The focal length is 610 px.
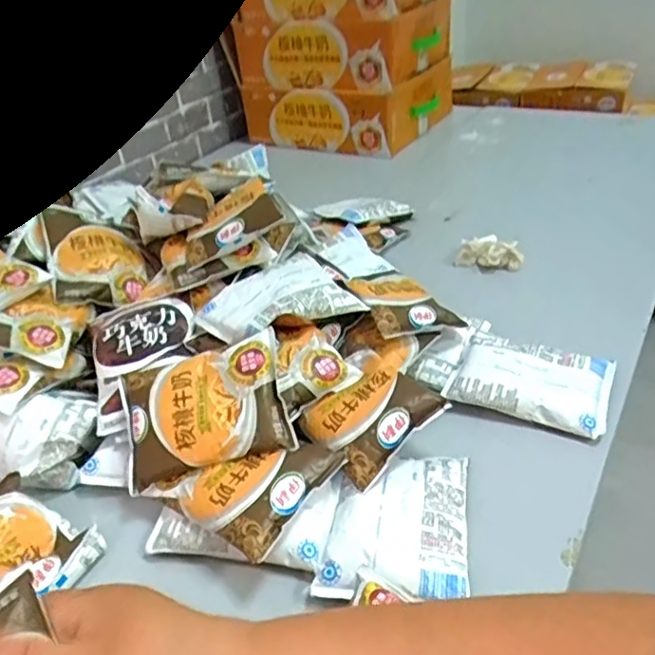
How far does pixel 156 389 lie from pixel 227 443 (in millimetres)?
76

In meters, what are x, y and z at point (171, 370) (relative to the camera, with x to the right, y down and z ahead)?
(-0.122, 0.034, 0.475)

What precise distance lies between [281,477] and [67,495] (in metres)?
0.188

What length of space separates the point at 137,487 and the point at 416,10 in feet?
2.915

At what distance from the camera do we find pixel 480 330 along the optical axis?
1.897ft

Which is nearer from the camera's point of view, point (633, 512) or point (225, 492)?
point (225, 492)

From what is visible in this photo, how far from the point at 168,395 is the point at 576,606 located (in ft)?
0.998

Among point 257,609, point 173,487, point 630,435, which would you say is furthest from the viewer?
point 630,435

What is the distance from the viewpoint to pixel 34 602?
27.5 cm

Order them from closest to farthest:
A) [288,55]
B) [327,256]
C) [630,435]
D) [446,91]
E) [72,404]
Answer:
1. [72,404]
2. [327,256]
3. [288,55]
4. [446,91]
5. [630,435]

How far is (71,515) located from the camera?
0.469m

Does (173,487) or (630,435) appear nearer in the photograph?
(173,487)

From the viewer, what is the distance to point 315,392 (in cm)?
48.0

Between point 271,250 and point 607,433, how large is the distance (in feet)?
1.073

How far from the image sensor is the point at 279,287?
51.5 cm

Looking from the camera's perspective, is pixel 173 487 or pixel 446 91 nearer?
pixel 173 487

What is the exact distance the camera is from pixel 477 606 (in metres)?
0.307

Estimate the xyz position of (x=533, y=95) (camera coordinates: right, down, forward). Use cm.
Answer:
(52.3, -58.8, 154.3)

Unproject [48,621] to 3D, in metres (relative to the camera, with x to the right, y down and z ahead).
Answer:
(-0.126, 0.133, 0.276)

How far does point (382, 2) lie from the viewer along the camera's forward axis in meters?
0.923

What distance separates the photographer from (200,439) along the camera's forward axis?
17.24 inches

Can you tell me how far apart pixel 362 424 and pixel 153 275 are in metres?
0.292

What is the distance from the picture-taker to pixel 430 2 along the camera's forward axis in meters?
1.027
